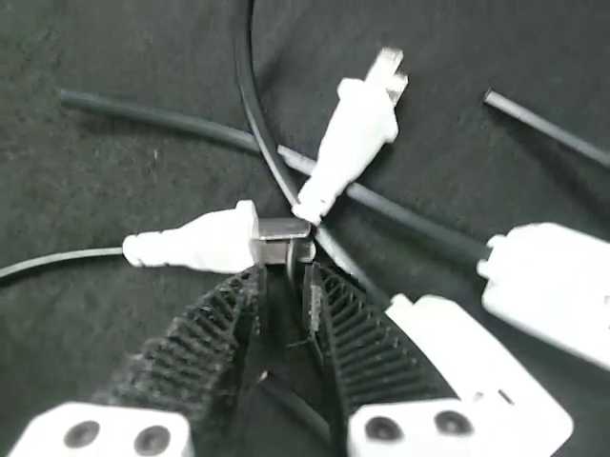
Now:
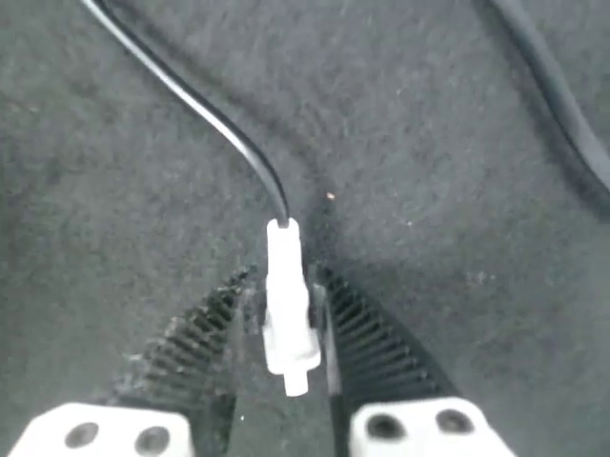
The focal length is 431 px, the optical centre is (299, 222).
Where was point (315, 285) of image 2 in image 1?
moved
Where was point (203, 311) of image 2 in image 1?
on the gripper
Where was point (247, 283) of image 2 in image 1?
moved
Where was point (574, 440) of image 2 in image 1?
out of view
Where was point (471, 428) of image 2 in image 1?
on the gripper
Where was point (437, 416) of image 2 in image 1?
on the gripper
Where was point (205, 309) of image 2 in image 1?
on the gripper
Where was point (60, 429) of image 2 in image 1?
on the gripper
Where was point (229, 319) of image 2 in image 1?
on the gripper
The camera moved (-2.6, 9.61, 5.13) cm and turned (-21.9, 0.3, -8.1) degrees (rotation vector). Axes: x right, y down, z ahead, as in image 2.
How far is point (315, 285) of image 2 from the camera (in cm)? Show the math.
In image 1: it moved, so can't triangulate
Depth ≈ 12.0 cm
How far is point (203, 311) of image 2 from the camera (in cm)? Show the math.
In image 1: it moves with the camera, so can't triangulate
Depth ≈ 10.7 cm
